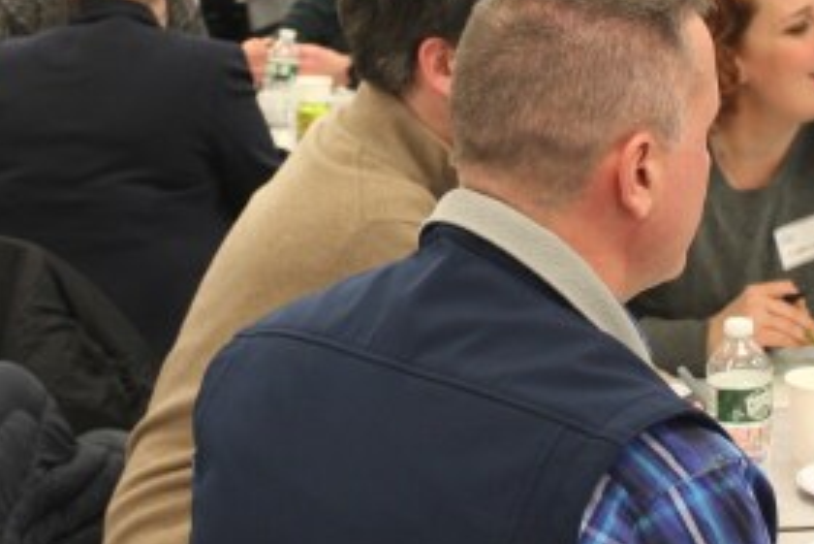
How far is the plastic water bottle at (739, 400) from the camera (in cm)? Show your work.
Edge pixels: (743, 315), (747, 455)
True size: about 17.3 cm
Apparent size = sqrt((747 - 743)^2 + (455 - 315)^2) = 140 px
Focal length: about 2150 px
Depth = focal length * true size / apparent size = 2150 * 17.3 / 140 = 265.7 cm
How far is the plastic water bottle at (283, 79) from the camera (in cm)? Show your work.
Edge pixels: (284, 29), (278, 144)
True size: about 28.2 cm
Apparent size = sqrt((284 - 278)^2 + (144 - 29)^2) = 115 px
Depth = focal length * true size / apparent size = 2150 * 28.2 / 115 = 527.2 cm
